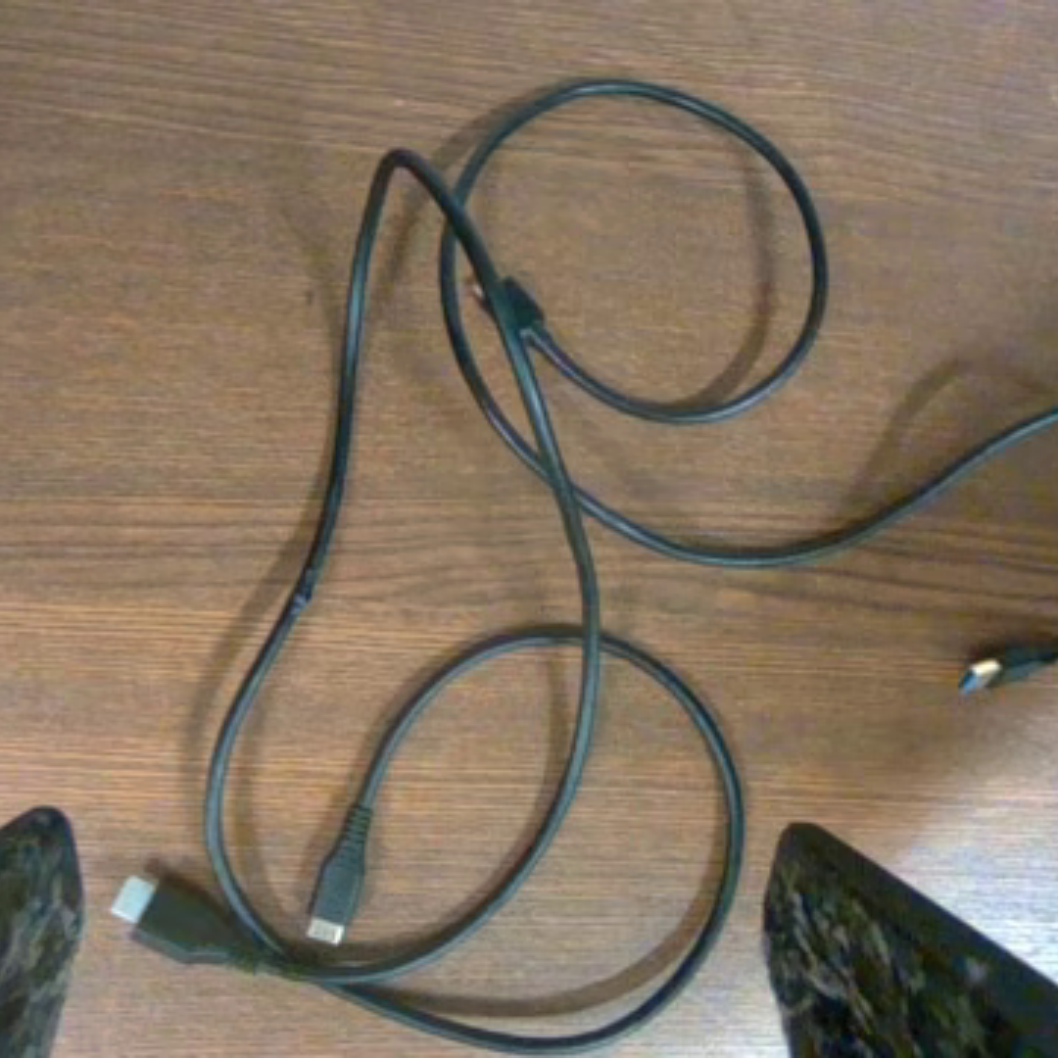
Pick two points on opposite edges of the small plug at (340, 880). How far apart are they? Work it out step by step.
Real span ~ 4.5 cm
Edges: (326, 941), (359, 807)
Apparent span = sqrt((359 - 326)**2 + (941 - 807)**2) = 138 px
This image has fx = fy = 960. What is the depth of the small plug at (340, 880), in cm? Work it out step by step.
Depth = focal length * real span / apparent span = 960 * 4.5 / 138 = 31.3 cm
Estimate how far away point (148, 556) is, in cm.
34.0
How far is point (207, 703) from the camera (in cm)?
33.5
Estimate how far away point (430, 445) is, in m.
0.355
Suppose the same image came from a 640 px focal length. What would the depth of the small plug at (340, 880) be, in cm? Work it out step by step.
Depth = focal length * real span / apparent span = 640 * 4.5 / 138 = 20.9 cm
